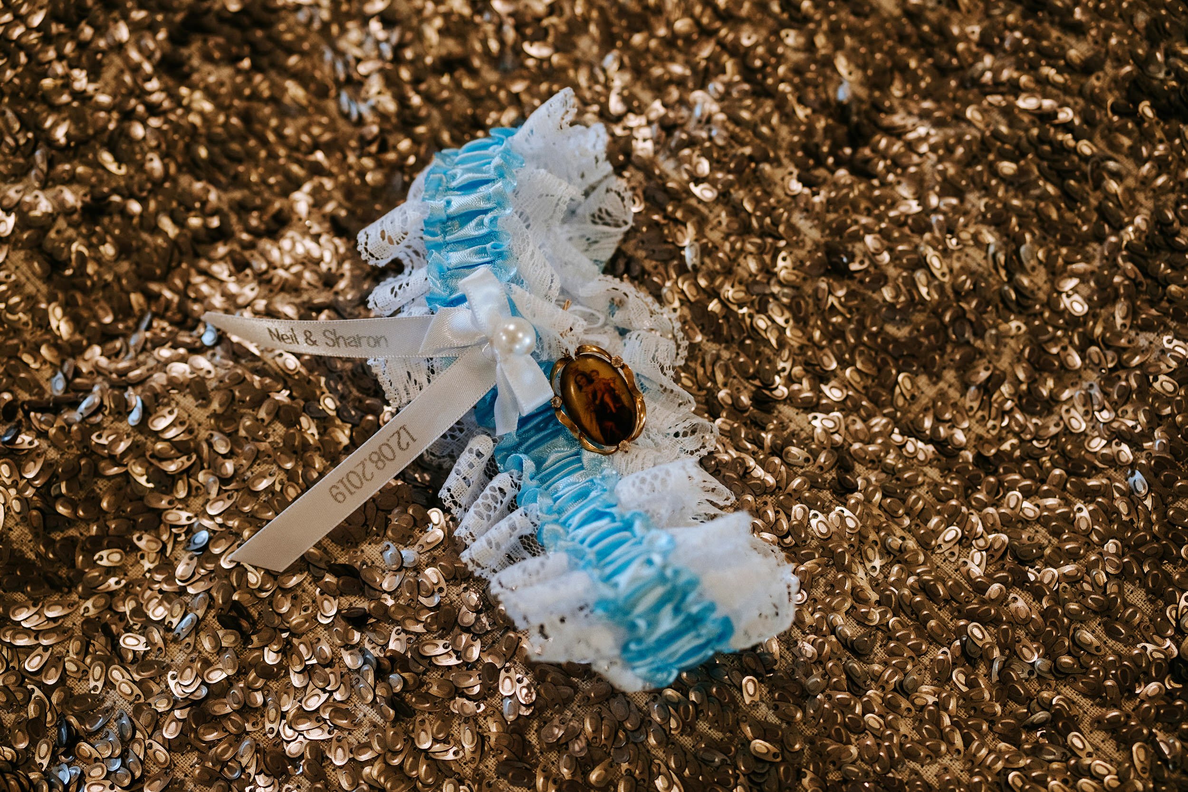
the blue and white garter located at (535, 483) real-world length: 17.4 cm.
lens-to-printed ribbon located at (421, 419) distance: 38.6 cm.
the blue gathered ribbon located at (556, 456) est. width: 2.3 cm.
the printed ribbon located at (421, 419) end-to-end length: 11.4 cm.
